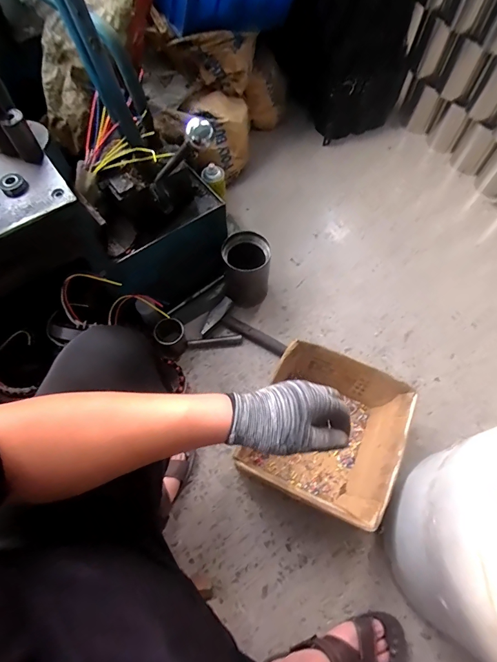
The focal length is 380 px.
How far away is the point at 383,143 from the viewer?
133.0cm

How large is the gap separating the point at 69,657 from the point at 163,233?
703 mm

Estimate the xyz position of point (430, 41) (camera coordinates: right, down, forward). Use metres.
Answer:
(0.554, -0.882, 1.145)

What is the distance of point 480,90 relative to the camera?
1.09 metres

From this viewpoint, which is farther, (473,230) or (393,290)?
(473,230)

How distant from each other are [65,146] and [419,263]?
0.96 metres

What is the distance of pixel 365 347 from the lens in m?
0.98

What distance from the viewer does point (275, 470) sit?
0.83m

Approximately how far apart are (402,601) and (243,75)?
4.517 ft

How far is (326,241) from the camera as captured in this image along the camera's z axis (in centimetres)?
111.6

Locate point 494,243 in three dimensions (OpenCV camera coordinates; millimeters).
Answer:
(799, -285, 1222)

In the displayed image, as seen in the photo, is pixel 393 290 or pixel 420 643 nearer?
pixel 420 643

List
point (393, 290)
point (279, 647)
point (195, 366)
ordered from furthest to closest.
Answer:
point (393, 290) → point (195, 366) → point (279, 647)

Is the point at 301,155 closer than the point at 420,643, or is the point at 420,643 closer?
the point at 420,643

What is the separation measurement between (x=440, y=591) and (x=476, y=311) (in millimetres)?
732

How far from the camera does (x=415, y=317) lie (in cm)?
100.6

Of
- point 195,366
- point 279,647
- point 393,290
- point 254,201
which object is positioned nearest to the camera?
point 279,647

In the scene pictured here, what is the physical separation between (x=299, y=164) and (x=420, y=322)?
2.129ft

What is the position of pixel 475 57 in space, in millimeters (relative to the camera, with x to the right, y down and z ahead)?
(641, -772, 1060)

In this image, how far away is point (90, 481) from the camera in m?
0.39

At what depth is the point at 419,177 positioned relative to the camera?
140.5 cm

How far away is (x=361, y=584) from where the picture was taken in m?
0.76

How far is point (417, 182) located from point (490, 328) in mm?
692
